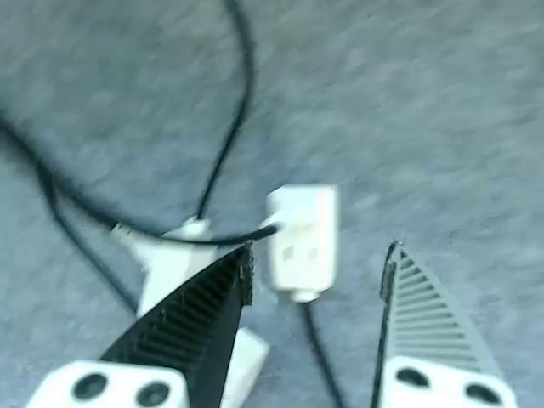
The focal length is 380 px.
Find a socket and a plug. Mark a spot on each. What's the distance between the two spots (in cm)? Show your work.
Socket: at (303, 242), depth ≈ 19.9 cm
Plug: at (165, 259), depth ≈ 20.0 cm
Difference across the image ≈ 7.2 cm
Depth difference = 20.0 - 19.9 = 0.1 cm
Total distance = √(difference across the image² + depth difference²) = √(7.2² + 0.1²) = 7.2 cm
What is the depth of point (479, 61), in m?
0.182
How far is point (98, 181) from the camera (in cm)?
25.2
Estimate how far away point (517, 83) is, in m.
0.178
